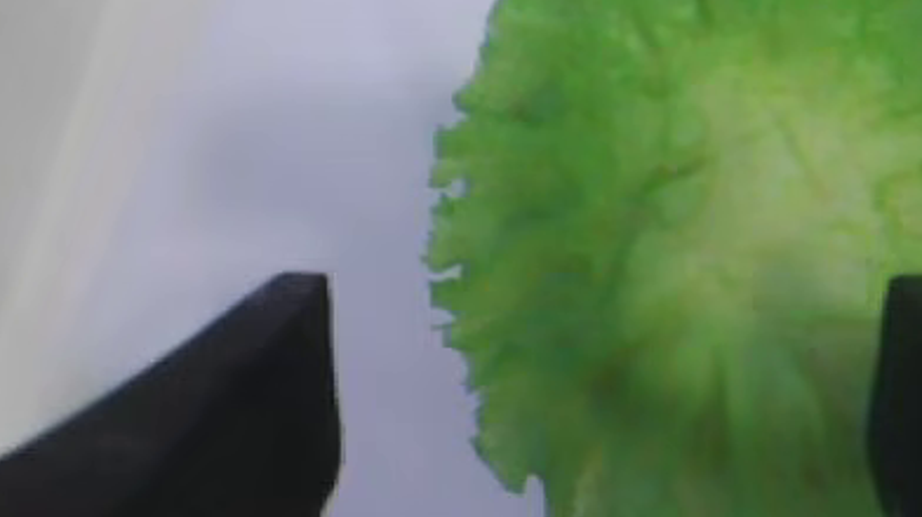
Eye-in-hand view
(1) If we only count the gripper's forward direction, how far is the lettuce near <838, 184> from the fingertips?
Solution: 1.8 in or so.
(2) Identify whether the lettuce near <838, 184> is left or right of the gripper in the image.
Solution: Right, no doubt.
